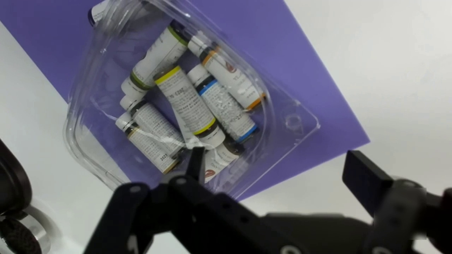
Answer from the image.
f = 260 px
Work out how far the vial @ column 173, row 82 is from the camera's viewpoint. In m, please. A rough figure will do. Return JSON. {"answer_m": 0.21}
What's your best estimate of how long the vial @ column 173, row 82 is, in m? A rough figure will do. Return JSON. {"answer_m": 0.08}
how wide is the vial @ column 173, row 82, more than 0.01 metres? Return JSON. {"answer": true}
